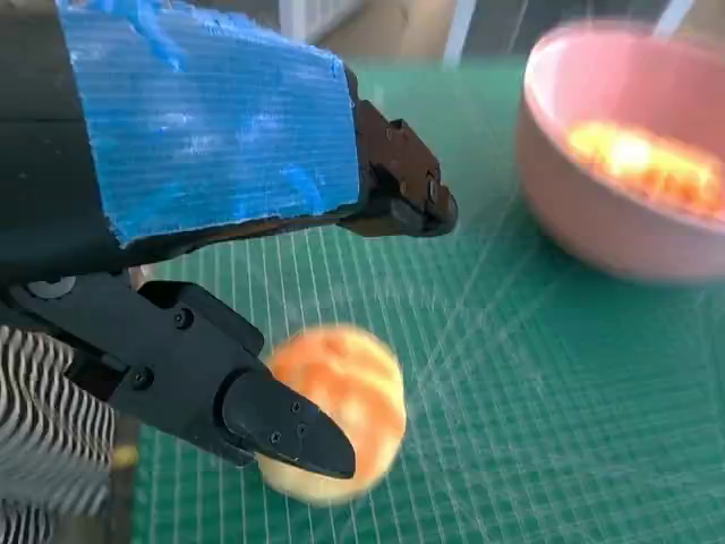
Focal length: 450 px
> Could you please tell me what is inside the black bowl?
The bowl is pink; it holds something bright orange.
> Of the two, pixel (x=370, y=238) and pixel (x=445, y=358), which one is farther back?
pixel (x=370, y=238)
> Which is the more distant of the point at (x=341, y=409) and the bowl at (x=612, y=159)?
the bowl
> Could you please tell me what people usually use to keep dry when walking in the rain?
An umbrella or a raincoat.
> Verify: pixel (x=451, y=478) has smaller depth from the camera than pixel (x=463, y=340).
yes
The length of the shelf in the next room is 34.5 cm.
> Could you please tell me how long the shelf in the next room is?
34.5 cm
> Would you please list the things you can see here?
A gripper, blue tape, a bowl, a round orange object, a green gridded mat and striped fabric.
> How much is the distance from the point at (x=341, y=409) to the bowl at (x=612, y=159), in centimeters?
21.9 centimetres
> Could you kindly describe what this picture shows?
A dark gripper with blue tape on it reaches over a rounded orange and cream object on a green gridded surface, with a pink bowl nearby.
